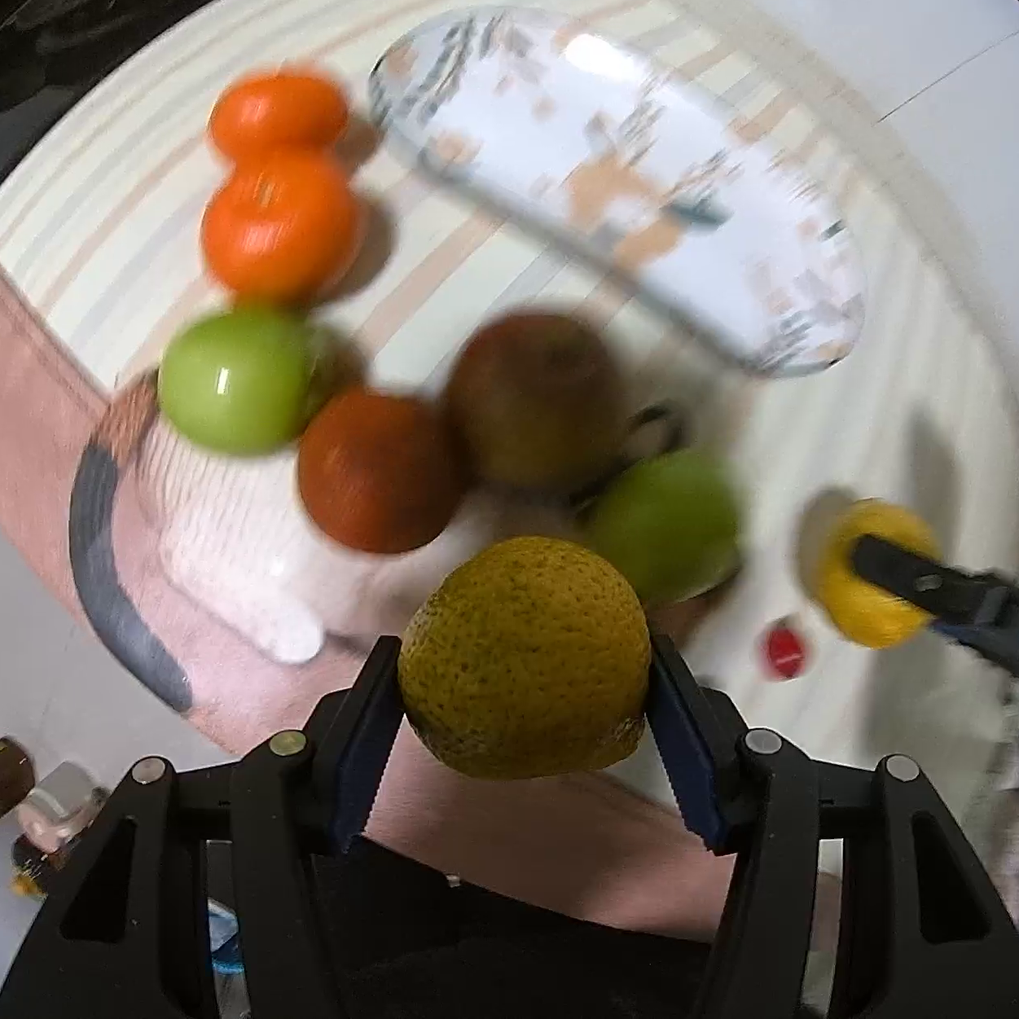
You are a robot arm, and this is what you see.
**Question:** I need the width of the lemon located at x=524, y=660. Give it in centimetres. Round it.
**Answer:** about 5 centimetres

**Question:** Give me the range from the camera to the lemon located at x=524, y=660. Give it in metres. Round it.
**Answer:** about 0.09 metres

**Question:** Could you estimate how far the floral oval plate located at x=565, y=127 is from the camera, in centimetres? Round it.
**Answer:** about 19 centimetres

